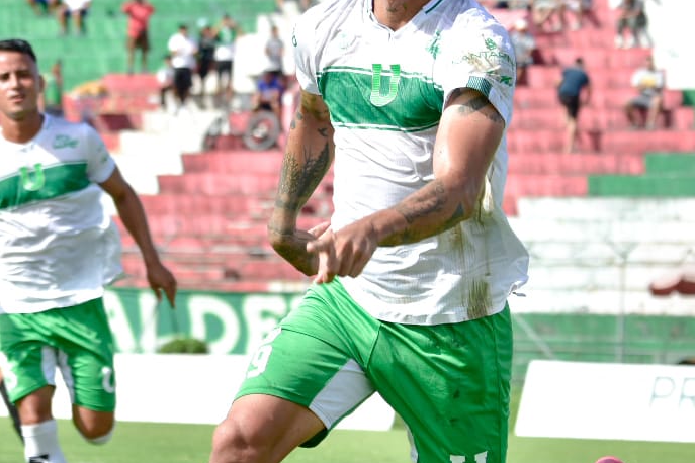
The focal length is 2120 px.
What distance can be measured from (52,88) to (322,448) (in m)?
19.8

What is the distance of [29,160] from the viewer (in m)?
10.6

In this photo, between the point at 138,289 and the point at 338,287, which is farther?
the point at 138,289

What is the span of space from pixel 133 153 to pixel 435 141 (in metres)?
30.9

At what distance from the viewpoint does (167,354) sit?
23.0 metres

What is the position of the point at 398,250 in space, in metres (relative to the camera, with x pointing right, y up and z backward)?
(0.14, -0.05, -5.92)

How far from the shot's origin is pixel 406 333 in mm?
5911

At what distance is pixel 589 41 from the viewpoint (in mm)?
38360

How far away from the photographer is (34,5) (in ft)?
143

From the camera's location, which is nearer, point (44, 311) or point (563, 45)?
point (44, 311)

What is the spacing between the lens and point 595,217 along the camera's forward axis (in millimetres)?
32434

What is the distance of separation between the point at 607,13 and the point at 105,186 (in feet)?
96.4

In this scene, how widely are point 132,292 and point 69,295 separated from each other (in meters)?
17.2

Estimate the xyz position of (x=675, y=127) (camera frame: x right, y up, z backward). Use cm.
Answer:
(546, 173, -3558)

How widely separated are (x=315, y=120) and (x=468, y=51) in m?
0.68

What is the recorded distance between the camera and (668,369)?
67.1 feet

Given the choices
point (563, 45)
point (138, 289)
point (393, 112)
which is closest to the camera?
point (393, 112)

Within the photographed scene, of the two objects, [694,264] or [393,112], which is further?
[694,264]

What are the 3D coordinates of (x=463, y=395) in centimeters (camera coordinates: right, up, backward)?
(33, -46, -594)

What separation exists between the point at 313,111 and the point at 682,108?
100ft

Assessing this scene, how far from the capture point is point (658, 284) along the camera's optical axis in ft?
95.8

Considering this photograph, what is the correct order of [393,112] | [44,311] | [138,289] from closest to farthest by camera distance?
[393,112], [44,311], [138,289]

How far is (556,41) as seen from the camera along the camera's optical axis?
126ft
